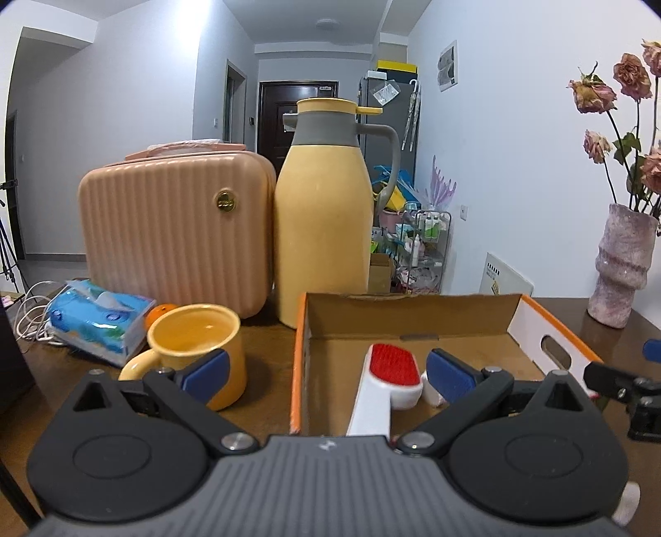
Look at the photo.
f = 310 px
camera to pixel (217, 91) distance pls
approximately 2.605 metres
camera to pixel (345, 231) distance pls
approximately 0.391 metres
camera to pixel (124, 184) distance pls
approximately 0.340 metres
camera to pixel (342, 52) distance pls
approximately 3.561 metres
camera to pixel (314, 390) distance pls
approximately 0.318 metres
